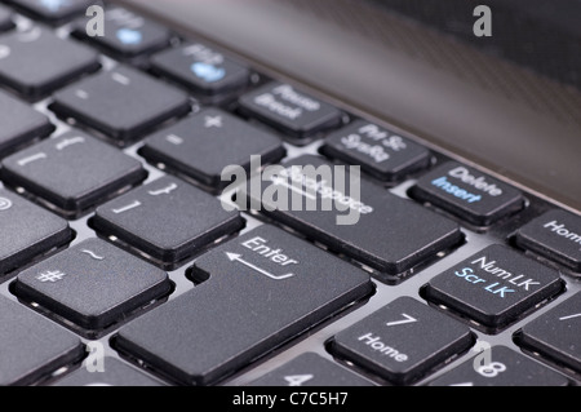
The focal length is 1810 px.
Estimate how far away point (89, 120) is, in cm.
28.4
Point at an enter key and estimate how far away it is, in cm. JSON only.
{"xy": [243, 306], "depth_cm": 24.1}
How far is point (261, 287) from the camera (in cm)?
24.5
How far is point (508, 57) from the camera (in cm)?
28.4
